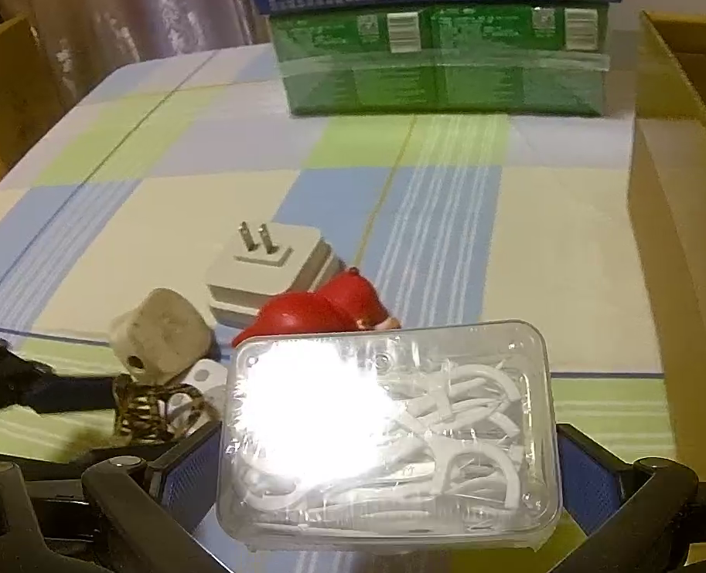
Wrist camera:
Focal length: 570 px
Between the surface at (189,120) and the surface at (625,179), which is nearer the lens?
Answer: Between the surface at (625,179) and the surface at (189,120), the lens is nearest to the surface at (625,179).
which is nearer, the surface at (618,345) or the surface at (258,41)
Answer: Comparing how far the surface at (618,345) and the surface at (258,41) are from the camera, the nearer is the surface at (618,345).
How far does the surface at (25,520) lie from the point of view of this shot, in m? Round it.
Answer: The surface at (25,520) sits 0.07 meters from the camera.
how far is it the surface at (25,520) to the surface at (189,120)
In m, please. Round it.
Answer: Taking depth into account, the surface at (25,520) and the surface at (189,120) are 0.52 meters apart.
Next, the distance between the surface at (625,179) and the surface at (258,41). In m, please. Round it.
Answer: Measured point to point, the surface at (625,179) and the surface at (258,41) are 1.30 meters apart.
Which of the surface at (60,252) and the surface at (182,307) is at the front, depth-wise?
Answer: Of the two, the surface at (60,252) and the surface at (182,307), the one nearest the camera is the surface at (182,307).
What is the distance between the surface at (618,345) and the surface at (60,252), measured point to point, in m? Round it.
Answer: As the crow flies, the surface at (618,345) to the surface at (60,252) is 0.39 meters.
